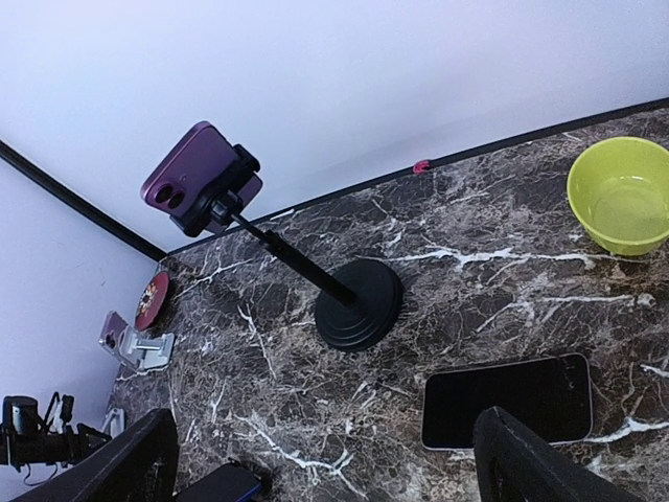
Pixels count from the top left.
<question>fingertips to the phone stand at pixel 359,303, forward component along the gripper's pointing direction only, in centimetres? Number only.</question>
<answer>26.4</answer>
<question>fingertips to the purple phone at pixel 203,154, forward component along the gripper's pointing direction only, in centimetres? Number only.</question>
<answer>18.3</answer>
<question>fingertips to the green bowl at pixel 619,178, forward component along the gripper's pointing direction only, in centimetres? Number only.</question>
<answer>19.5</answer>
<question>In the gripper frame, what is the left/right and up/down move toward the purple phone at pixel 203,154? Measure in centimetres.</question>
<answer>left: 8.7, then up: 4.7</answer>
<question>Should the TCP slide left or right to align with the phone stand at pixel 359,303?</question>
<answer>right</answer>
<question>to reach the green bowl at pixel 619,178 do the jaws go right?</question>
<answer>yes</answer>
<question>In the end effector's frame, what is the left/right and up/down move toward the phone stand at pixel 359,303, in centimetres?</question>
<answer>right: 3.6, then down: 13.1</answer>
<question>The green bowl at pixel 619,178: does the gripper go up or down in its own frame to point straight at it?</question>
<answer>up</answer>
